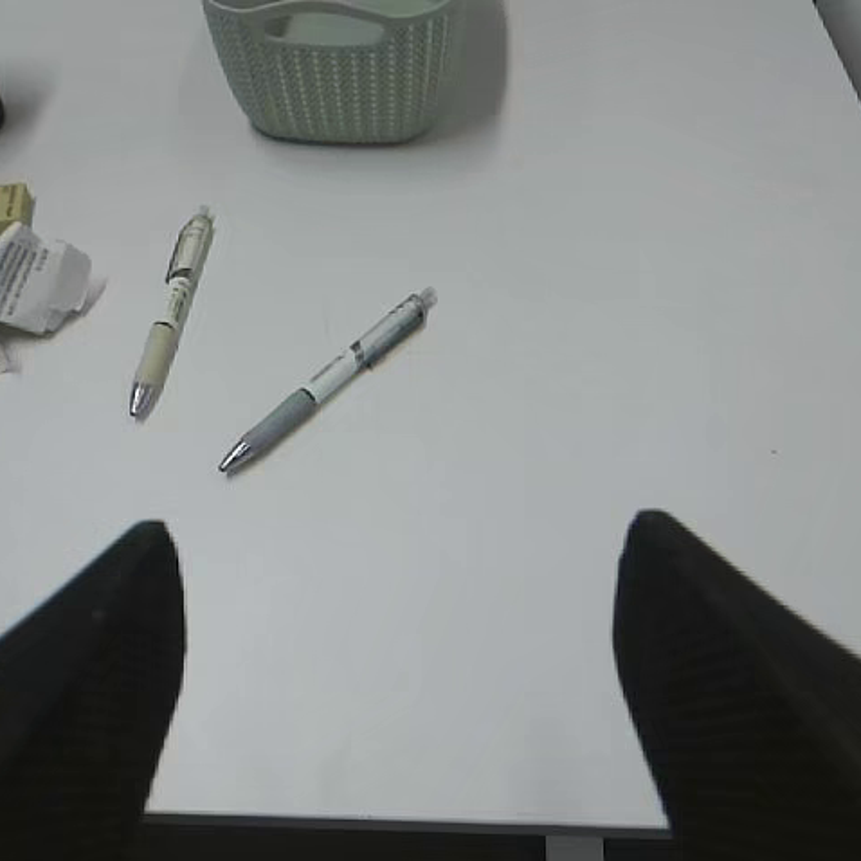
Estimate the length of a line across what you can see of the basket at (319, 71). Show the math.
True span ≈ 12.9 cm
Opposite edges: (226, 72), (454, 72)
Span in the image = 454 − 226 = 228 px
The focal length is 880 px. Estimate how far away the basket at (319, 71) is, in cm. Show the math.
Depth = focal length × true span / span in the image = 880 × 12.9 / 228 = 49.8 cm
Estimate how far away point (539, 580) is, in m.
0.357
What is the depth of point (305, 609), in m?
0.352
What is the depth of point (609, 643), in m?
0.341
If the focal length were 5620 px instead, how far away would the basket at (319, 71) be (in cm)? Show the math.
Depth = focal length × true span / span in the image = 5620 × 12.9 / 228 = 318.0 cm
